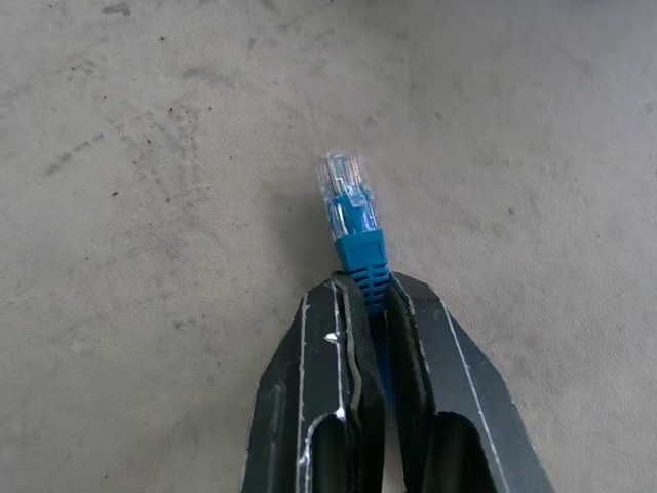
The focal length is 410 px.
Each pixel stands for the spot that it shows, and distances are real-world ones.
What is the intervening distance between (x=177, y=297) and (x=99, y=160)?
0.044 m

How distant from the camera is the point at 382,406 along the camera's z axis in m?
0.066

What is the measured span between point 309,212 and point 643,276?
0.294 ft

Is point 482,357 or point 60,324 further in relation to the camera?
point 60,324

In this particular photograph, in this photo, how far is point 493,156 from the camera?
113 mm

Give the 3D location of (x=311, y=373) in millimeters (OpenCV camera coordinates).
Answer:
(-2, 20, 63)

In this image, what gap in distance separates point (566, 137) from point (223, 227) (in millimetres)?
100

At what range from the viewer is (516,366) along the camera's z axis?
0.099m

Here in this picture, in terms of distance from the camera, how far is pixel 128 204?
0.105 m

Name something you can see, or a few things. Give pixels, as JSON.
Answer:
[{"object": "blue cable", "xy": [354, 230]}]

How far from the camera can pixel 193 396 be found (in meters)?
0.094

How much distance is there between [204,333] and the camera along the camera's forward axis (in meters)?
0.098

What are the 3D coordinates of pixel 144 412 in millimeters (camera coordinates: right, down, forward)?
(-41, 38, 93)

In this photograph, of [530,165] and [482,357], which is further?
[530,165]

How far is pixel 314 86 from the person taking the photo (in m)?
0.116

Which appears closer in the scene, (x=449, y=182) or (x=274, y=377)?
(x=274, y=377)

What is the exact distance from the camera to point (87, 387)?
0.093 metres

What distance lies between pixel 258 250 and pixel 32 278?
5.6cm
